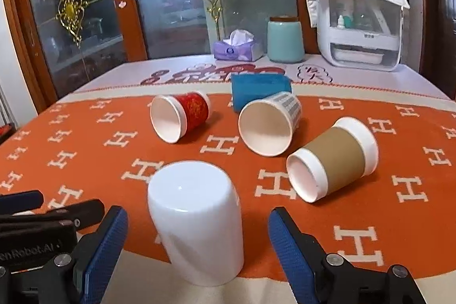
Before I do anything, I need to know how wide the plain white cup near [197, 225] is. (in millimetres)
57mm

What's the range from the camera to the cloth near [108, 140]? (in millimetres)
416mm

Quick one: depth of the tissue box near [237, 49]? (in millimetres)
706mm

